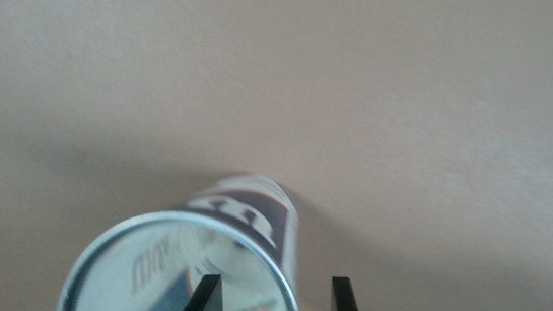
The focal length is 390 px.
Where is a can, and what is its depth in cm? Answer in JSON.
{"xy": [133, 278], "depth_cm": 17.4}
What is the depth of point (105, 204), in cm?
32.7
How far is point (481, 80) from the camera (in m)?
0.328
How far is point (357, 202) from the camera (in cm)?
33.1
